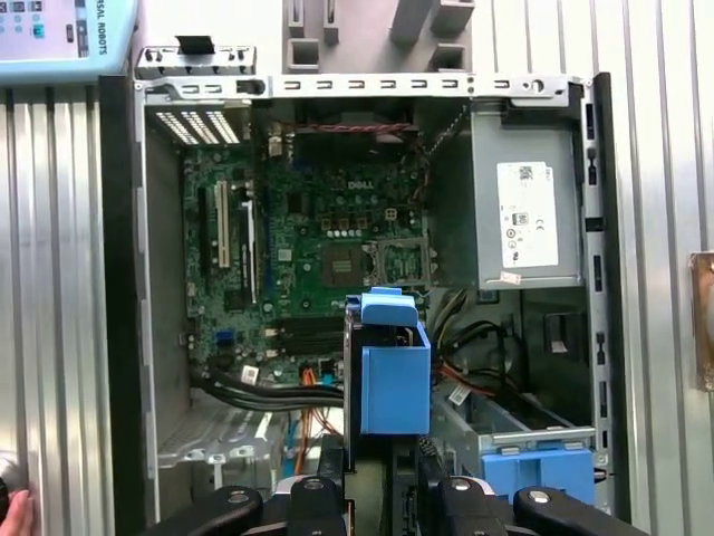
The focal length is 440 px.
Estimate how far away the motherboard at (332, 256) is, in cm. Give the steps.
Actual span ≈ 24.6 cm
Edge pixels: (186, 259), (431, 255)
Span in the image = √((431 − 186)² + (259 − 255)²) = 245 px
Distance from the camera = focal length × actual span ÷ span in the image = 440 × 24.6 ÷ 245 = 44.2 cm
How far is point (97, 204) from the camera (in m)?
0.456
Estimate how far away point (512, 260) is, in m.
0.325
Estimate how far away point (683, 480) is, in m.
0.497
